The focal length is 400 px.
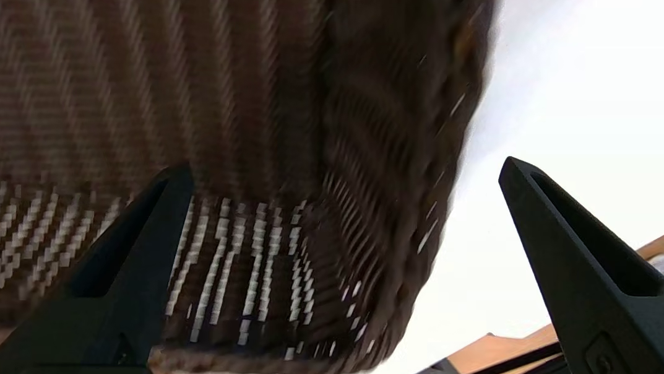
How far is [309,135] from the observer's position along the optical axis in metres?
0.22

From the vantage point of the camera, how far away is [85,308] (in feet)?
0.23

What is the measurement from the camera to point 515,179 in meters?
0.12

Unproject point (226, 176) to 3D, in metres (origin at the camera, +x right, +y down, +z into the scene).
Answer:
(-0.060, -0.006, 0.224)

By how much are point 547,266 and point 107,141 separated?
0.21m

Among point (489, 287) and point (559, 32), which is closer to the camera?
point (559, 32)

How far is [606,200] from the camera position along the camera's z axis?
29.0 cm

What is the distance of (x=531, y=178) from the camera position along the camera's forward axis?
0.11 meters

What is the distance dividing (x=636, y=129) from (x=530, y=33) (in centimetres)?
10.0

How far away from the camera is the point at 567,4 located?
0.23 meters

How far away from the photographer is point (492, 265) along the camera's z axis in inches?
12.40

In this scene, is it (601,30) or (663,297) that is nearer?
(663,297)

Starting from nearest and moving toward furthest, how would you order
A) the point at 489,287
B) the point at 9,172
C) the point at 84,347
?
the point at 84,347 → the point at 9,172 → the point at 489,287

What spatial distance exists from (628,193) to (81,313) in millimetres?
333

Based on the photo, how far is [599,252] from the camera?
3.72 inches

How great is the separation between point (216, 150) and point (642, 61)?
0.26 m

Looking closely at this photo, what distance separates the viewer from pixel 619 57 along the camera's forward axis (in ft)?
0.81

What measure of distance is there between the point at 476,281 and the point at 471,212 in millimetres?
65

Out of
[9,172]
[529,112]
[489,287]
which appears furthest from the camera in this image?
[489,287]

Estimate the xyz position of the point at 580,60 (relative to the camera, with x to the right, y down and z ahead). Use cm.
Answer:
(14.8, -7.6, 24.7)

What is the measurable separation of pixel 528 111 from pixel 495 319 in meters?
0.18

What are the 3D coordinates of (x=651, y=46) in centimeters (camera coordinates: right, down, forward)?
(18.7, -8.2, 24.5)

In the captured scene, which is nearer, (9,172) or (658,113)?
(9,172)
